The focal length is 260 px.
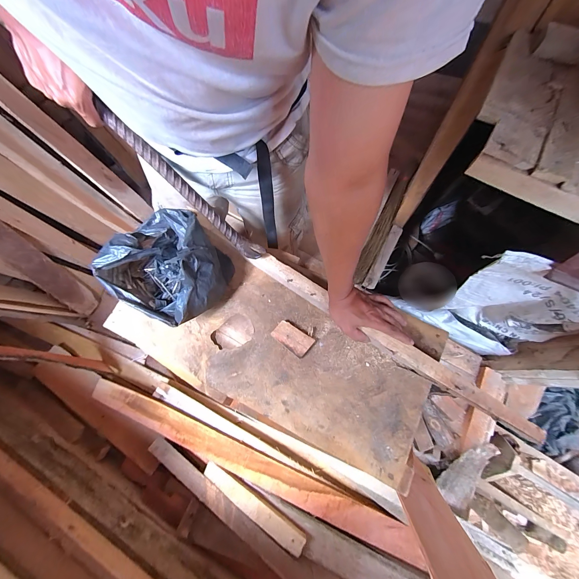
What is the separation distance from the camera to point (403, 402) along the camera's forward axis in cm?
46.9

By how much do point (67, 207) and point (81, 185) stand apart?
0.11 meters

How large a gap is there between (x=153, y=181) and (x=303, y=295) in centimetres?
42.4

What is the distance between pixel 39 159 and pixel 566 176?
56.75 inches

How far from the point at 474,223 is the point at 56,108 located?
1.84 metres

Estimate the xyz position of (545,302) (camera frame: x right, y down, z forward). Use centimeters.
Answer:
(67.7, 3.6, 69.8)

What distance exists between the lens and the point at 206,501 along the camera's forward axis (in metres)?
0.83

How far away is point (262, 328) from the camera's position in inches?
20.85

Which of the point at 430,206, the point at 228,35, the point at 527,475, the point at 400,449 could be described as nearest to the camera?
the point at 228,35

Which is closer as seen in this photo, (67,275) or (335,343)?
(335,343)

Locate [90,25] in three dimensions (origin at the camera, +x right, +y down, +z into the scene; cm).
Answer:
(-13.7, -18.0, 17.5)

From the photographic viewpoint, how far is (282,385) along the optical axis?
493 millimetres

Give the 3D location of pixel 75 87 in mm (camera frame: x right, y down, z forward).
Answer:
(-283, -268, 339)

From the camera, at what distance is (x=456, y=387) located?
0.43m

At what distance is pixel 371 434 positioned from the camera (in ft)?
1.50

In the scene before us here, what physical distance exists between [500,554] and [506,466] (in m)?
0.29

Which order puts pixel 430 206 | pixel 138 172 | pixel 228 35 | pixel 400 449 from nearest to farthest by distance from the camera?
pixel 228 35, pixel 400 449, pixel 138 172, pixel 430 206

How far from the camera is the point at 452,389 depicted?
1.423ft

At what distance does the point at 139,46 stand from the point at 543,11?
85.5 centimetres

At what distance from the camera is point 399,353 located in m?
0.46

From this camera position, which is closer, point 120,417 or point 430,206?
point 120,417

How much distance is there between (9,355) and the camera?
0.77 metres

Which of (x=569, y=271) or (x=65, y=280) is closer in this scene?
(x=569, y=271)
